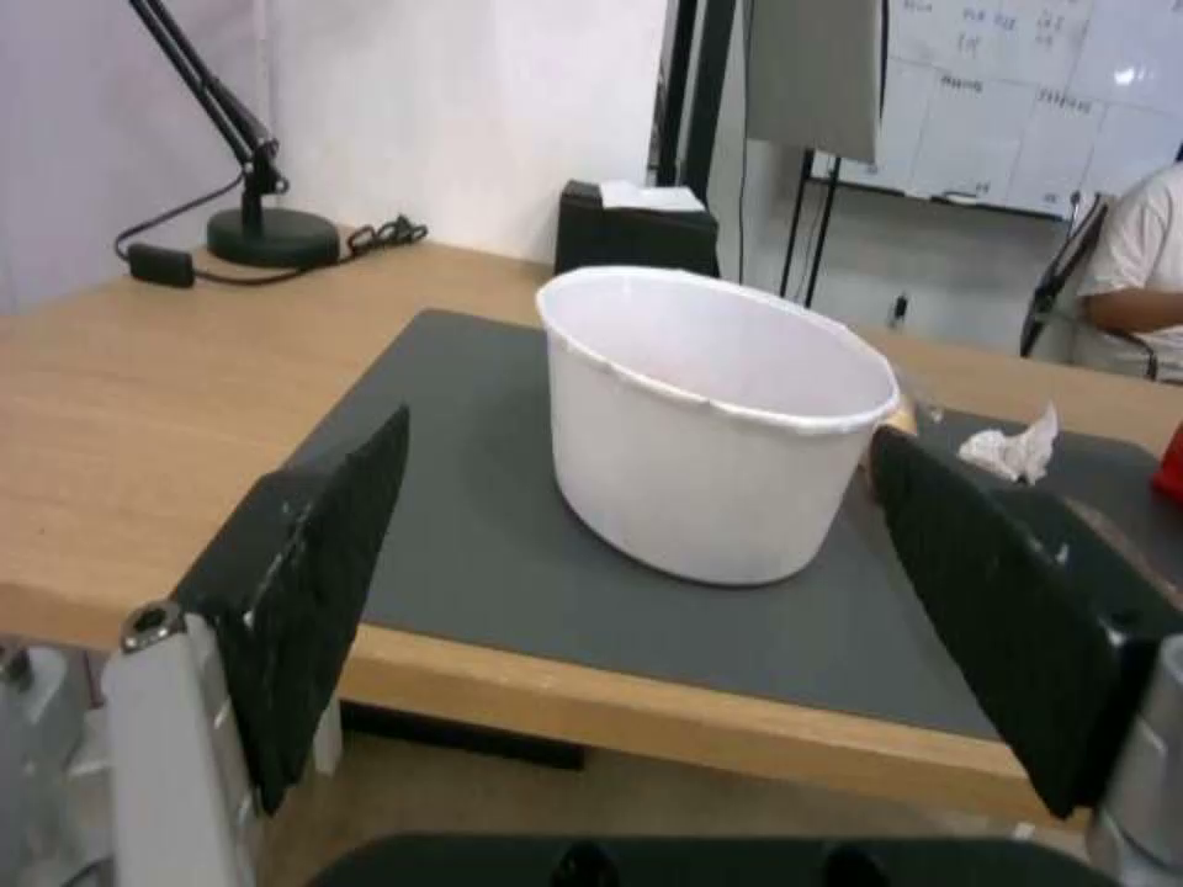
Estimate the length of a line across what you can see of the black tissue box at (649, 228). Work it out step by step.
Actual size: about 19.2 cm
Edge pixels: (558, 227), (717, 230)
Size in pixels = sqrt((717 - 558)^2 + (230 - 227)^2) = 159 px
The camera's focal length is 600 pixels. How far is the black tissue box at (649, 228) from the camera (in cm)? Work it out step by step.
Depth = focal length * actual size / size in pixels = 600 * 19.2 / 159 = 72.5 cm
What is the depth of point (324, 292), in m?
0.630
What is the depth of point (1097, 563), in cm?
8.4
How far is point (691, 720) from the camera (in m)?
0.288
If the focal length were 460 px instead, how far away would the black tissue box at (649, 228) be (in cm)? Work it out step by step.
Depth = focal length * actual size / size in pixels = 460 * 19.2 / 159 = 55.5 cm
